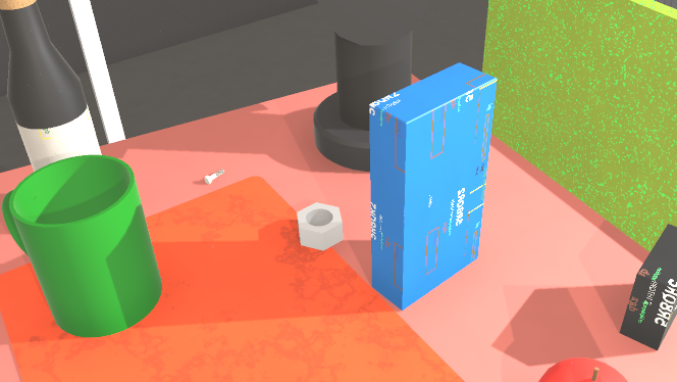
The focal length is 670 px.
> What depth would a depth sensor at the camera report for the mug at (91, 253)? Report lengths in centimetres.
That's 48.1 cm.
> What depth would a depth sensor at the camera report for the spot at (83, 281)? Report lengths in centimetres.
That's 49.2 cm.
> What depth would a depth sensor at the camera report for the box at (662, 286)? Report lengths in centimetres.
That's 46.7 cm.
> What depth would a depth sensor at the camera report for the spot at (173, 379)? Report lengths in centimetres.
That's 49.3 cm.
> What depth would a depth sensor at the camera report for the bottle at (41, 81)? Report lengths in centimetres.
That's 54.4 cm.
> What depth would a depth sensor at the camera report for the spot at (471, 144)? Report lengths in centimetres.
That's 49.6 cm.
> Say whether the spot at (25, 96) is located less than 30 cm from the camera that shot this. (Y/N)
N
> Depth estimate for the spot at (16, 151), please. Report lengths in centimetres.
It's roughly 250.7 cm from the lens.
